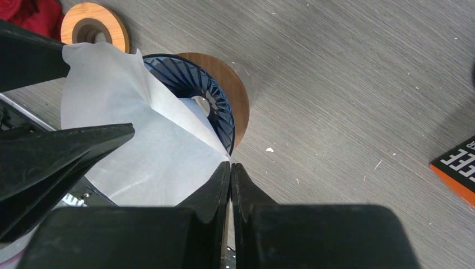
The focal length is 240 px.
from the fingertips, is the red cloth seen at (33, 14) under 20 cm away
(A) Yes (B) No
Answer: (B)
